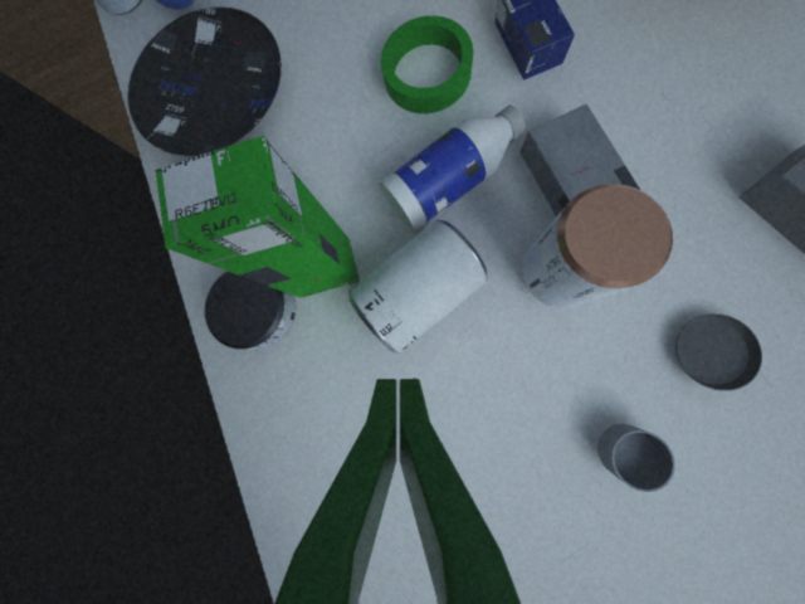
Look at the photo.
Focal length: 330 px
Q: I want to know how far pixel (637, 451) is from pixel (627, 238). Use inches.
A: 8
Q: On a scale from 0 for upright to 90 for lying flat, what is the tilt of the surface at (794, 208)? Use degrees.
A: 0
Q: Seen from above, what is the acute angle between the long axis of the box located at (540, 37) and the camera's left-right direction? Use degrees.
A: 70
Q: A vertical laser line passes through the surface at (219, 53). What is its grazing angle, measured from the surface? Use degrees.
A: 90
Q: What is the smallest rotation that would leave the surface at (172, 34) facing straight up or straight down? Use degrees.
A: 22
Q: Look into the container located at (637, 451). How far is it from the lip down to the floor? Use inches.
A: 1
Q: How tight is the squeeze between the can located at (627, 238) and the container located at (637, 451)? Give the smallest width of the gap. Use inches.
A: 4
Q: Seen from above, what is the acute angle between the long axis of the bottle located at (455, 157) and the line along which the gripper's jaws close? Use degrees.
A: 36
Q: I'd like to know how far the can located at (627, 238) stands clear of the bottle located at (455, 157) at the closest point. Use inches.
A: 3
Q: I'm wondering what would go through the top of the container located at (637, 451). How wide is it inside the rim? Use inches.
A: 2
